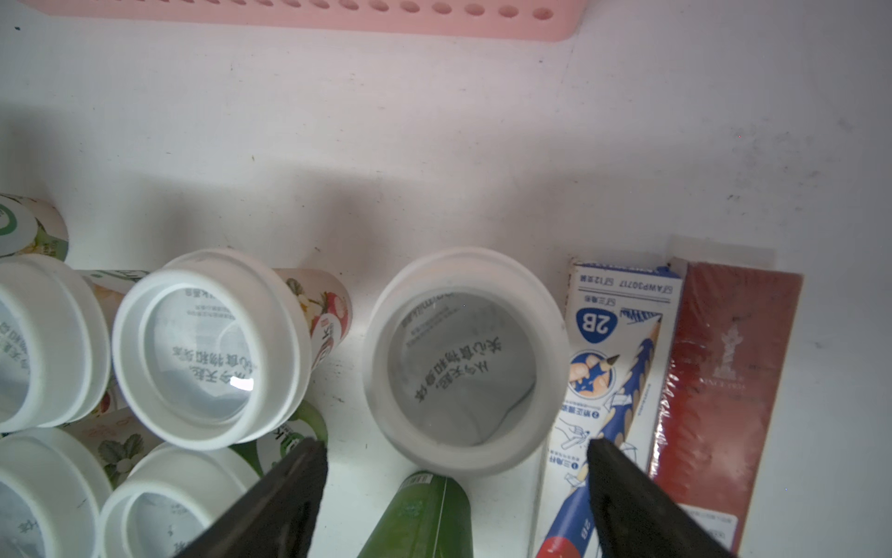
**Would you say the yogurt cup @ [181, 489] is less than 7 in from the gripper's fingertips?**
yes

**Give the distance from the end effector fingertips to the Chobani cup @ [227, 328]. Give it in inches. Just the number.**
3.7

**Range to the basket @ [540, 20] in inches? Just the number.**
5.4

**In image terms, is the basket left of the end effector?**
no

**vertical offset of the basket from the tool axis in the gripper's own frame in inches?**
4.8 up

